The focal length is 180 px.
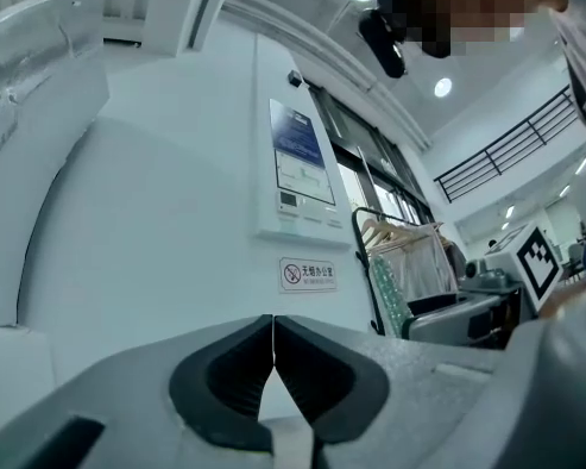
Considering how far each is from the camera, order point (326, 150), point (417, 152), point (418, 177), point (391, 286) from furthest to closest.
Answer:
point (417, 152), point (418, 177), point (326, 150), point (391, 286)

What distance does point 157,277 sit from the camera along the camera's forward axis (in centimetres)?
34.6

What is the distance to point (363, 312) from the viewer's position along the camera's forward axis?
0.69 m

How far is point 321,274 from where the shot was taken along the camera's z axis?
2.113 ft

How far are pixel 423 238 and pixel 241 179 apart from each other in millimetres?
948

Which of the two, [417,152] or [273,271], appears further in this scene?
[417,152]

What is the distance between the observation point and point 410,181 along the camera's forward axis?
12.751 ft

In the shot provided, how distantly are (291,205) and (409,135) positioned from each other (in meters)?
5.58

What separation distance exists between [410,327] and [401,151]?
5815mm

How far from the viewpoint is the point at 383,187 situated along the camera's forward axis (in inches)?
93.95

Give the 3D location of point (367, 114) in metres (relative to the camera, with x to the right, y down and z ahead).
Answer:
(1.767, -2.698, 3.536)

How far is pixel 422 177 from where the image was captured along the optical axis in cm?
409.9

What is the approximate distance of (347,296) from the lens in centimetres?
67.7

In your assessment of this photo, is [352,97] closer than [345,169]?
No

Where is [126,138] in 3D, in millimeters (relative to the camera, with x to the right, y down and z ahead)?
(-516, -303, 383)

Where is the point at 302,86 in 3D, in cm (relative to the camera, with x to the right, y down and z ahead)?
(11.5, -132.1, 133.3)

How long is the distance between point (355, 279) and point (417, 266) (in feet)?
1.47

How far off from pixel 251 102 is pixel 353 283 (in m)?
1.03

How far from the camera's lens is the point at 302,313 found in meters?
0.54

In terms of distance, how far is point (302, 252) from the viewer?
0.63 meters

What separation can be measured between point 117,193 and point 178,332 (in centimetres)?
38.9

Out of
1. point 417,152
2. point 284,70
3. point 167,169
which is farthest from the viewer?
point 417,152

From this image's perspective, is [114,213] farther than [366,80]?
No
